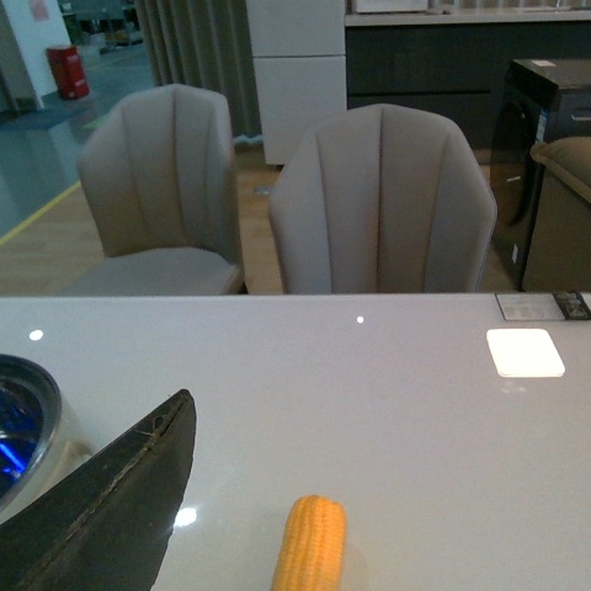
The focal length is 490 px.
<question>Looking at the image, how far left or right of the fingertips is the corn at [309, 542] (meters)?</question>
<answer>left by 0.045</answer>
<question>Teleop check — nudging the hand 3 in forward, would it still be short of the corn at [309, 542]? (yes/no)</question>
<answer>yes</answer>
